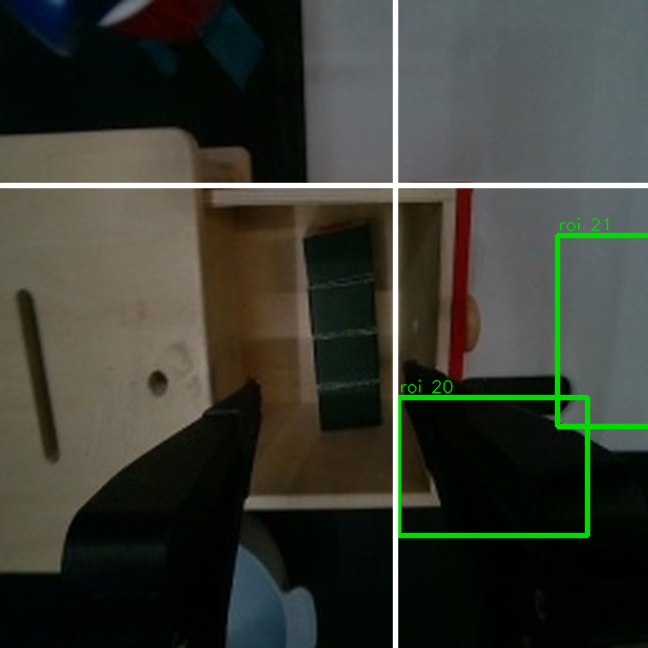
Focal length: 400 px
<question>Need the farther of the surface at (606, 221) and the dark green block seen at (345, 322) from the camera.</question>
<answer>the surface at (606, 221)</answer>
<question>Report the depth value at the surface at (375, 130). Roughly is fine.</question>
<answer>238 millimetres</answer>
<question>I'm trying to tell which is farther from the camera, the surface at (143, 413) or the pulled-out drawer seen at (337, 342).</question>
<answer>the pulled-out drawer seen at (337, 342)</answer>
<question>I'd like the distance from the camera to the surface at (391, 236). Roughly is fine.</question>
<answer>228 millimetres</answer>
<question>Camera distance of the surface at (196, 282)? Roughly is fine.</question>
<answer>144 millimetres</answer>
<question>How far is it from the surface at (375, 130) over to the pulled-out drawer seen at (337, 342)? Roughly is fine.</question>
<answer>102 millimetres</answer>
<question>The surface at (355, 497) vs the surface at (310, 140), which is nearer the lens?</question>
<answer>the surface at (355, 497)</answer>
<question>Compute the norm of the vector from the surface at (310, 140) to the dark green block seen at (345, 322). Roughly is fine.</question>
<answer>91 millimetres</answer>
